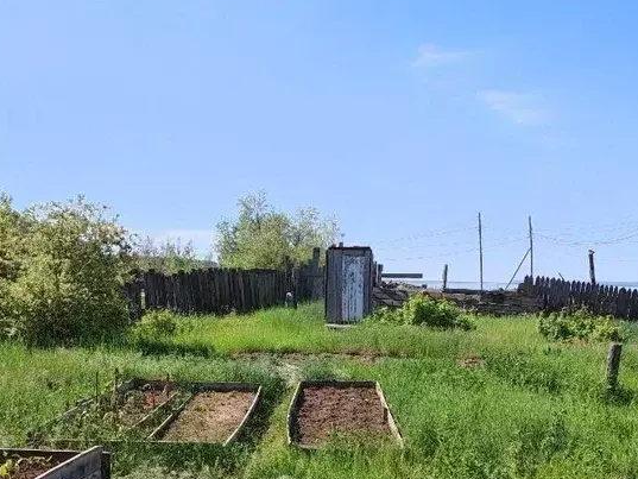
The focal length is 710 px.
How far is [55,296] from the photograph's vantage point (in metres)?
11.9

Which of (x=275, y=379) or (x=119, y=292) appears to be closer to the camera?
(x=275, y=379)

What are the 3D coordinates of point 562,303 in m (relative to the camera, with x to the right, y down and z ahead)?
(8.03, 2.14, 23.01)

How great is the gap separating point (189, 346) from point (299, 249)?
24.7m

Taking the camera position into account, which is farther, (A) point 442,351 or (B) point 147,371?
(A) point 442,351

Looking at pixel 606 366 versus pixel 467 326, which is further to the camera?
pixel 467 326

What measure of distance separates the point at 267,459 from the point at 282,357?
6.34 m

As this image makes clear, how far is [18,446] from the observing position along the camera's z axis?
18.4 ft

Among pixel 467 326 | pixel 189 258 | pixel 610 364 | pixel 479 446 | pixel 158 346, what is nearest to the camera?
pixel 479 446

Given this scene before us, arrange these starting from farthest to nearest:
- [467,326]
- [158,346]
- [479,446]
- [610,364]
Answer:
[467,326] → [158,346] → [610,364] → [479,446]

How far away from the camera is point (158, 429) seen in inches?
257

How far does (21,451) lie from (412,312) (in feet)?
42.0

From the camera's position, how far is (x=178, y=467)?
556cm

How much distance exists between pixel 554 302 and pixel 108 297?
15.6 metres

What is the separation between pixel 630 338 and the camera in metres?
15.9

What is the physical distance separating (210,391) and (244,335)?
4.50m

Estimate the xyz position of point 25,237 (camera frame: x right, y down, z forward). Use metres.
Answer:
(-5.41, -0.01, 13.22)

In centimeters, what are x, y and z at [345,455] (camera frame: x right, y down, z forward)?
(22, 178, 565)

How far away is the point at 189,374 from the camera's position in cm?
902

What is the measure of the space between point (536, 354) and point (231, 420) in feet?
19.8

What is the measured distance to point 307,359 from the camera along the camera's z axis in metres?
11.7

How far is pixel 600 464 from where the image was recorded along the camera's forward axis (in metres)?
5.39

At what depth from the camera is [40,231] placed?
13007 mm
